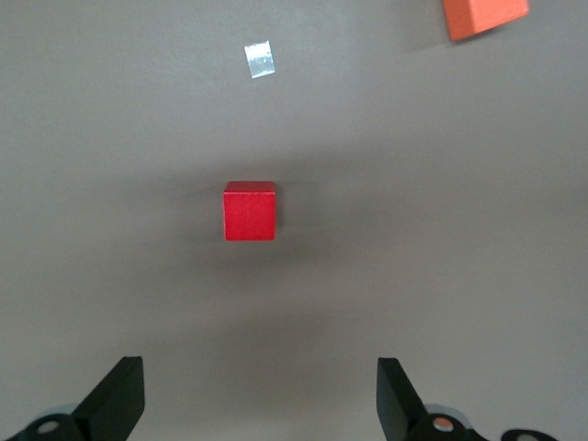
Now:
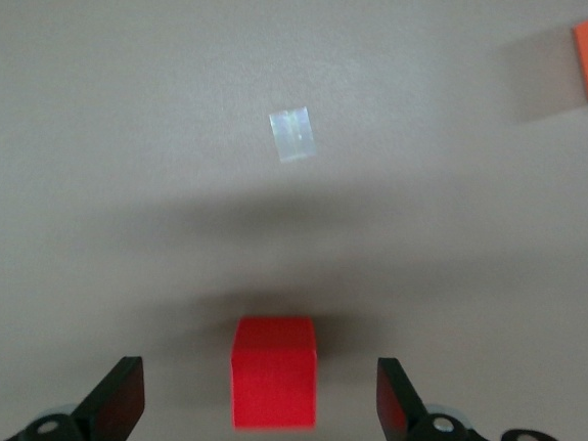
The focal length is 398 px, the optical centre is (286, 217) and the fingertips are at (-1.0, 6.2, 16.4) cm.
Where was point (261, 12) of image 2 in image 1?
out of view
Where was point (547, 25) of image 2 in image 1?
out of view
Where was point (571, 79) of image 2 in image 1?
[439, 24]
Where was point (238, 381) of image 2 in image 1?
[227, 209]
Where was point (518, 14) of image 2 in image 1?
out of view
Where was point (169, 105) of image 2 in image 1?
[178, 38]
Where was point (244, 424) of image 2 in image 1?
[231, 237]
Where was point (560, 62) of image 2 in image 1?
[432, 12]
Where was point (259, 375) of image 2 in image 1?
[240, 205]
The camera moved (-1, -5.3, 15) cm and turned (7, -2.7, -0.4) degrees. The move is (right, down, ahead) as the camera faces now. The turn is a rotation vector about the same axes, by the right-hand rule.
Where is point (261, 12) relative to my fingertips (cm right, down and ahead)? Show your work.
Same point in image 1: out of view, so can't triangulate
Depth by eye ≈ 23.8 cm
Right of the camera = (x - centre x) × depth / focal length = (261 - 286) × 23.8 / 398 = -1.5 cm
Down from the camera = (y - centre y) × depth / focal length = (12 - 217) × 23.8 / 398 = -12.3 cm
Offset = (right, down, depth) - fingertips = (-1.5, -12.3, 23.8) - (-1.0, 6.2, 16.4) = (-0.5, -18.5, 7.4) cm
Between the fingers? no
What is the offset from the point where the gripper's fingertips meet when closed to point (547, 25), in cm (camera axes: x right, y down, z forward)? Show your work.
Same point in image 1: out of view, so can't triangulate
Depth by eye ≈ 24.2 cm
Right of the camera ≈ 16.1 cm
Down from the camera ≈ -11.8 cm
Offset = (right, down, depth) - fingertips = (16.1, -11.8, 24.2) - (-1.0, 6.2, 16.4) = (17.1, -18.0, 7.8) cm
Between the fingers? no
